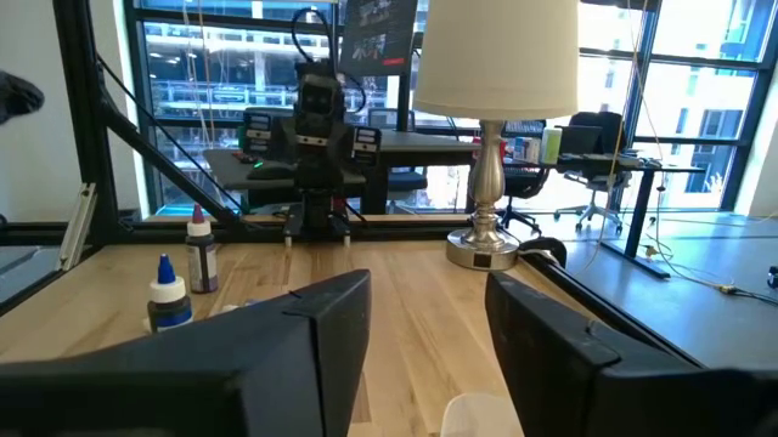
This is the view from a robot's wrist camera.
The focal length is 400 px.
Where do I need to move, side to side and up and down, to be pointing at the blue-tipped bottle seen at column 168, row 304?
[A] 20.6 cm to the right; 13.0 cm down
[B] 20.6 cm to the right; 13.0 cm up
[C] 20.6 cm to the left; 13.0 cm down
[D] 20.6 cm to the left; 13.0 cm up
[C] 20.6 cm to the left; 13.0 cm down
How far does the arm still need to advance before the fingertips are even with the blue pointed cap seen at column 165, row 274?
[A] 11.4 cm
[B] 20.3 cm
[B] 20.3 cm
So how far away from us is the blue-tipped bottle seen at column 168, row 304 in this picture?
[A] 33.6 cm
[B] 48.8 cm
[A] 33.6 cm
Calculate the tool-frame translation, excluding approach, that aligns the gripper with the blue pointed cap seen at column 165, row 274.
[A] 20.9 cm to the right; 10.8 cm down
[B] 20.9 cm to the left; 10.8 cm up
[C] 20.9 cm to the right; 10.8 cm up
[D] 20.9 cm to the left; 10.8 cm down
[D] 20.9 cm to the left; 10.8 cm down
